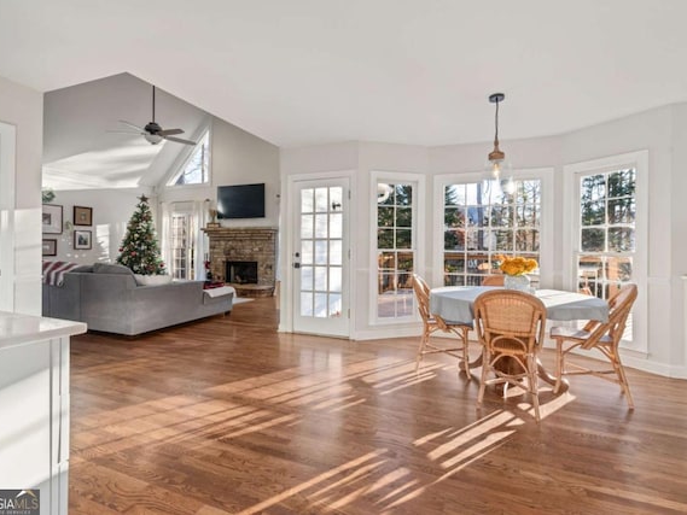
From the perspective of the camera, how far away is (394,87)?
3.22 metres

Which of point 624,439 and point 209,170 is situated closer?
point 624,439

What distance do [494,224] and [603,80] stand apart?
1946 mm

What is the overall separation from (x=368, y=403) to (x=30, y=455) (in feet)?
6.60

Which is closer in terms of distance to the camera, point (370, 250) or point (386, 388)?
point (386, 388)

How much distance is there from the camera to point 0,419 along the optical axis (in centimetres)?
105

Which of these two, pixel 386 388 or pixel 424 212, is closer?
pixel 386 388

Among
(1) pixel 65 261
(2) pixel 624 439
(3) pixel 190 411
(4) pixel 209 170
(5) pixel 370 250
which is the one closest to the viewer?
(2) pixel 624 439

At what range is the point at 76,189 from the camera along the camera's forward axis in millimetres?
8410

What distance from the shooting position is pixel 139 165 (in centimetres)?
928

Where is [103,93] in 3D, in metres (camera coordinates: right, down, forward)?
(-4.26, -2.91, 6.73)

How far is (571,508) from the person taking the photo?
1.63 metres

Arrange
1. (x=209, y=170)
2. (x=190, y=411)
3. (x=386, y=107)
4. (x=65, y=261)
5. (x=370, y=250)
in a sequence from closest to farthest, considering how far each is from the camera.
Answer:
(x=190, y=411) → (x=386, y=107) → (x=370, y=250) → (x=65, y=261) → (x=209, y=170)

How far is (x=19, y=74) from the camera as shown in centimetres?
294

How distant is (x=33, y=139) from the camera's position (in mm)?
3196

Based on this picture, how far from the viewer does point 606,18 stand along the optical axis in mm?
2186

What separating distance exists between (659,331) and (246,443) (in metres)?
3.70

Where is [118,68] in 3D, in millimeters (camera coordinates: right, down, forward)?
(-1770, -1496, 2992)

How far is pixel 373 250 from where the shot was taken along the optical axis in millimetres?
4717

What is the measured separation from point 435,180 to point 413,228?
0.68 metres

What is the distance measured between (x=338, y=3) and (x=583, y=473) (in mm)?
2844

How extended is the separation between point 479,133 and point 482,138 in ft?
0.61

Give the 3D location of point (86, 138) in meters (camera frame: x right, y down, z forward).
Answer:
(-5.00, -2.33, 7.40)
